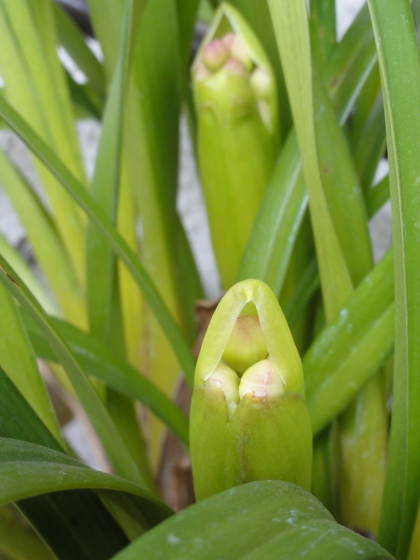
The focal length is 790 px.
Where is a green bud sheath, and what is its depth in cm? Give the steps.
Location: (234, 134)
Edges: (229, 6), (229, 286)
Apparent span = 286 - 6 = 280 px
True span ≈ 9.3 cm
Distance from the camera = focal length * true span / apparent span = 790 * 9.3 / 280 = 26.2 cm
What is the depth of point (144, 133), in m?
0.298
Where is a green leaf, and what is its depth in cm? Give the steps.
Location: (288, 163)
Edges: (252, 277), (367, 8)
Apparent span = sqrt((367 - 252)^2 + (277 - 8)^2) = 293 px
True span ≈ 9.0 cm
Distance from the camera = focal length * true span / apparent span = 790 * 9.0 / 293 = 24.3 cm
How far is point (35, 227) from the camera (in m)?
0.337
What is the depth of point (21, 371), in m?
0.206
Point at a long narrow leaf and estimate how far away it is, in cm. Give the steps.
Location: (114, 374)
Edges: (31, 324), (187, 423)
Apparent span = sqrt((187 - 31)^2 + (423 - 324)^2) = 185 px
True span ≈ 5.7 cm
Distance from the camera = focal length * true span / apparent span = 790 * 5.7 / 185 = 24.3 cm
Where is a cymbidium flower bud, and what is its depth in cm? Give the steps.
Location: (250, 401)
Edges: (247, 481), (250, 280)
Apparent span = sqrt((250 - 247)^2 + (481 - 280)^2) = 201 px
True span ≈ 4.5 cm
Distance from the camera = focal length * true span / apparent span = 790 * 4.5 / 201 = 17.7 cm
